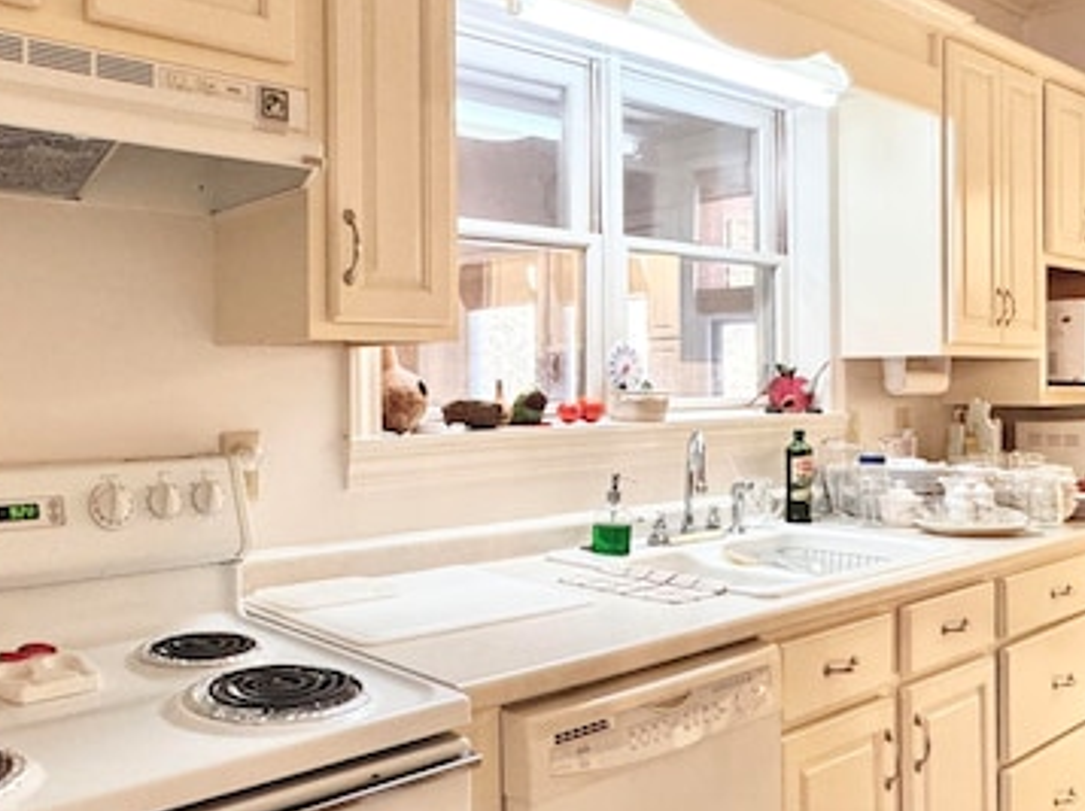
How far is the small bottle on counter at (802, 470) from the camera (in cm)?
288.1
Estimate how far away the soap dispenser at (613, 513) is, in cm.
236.5
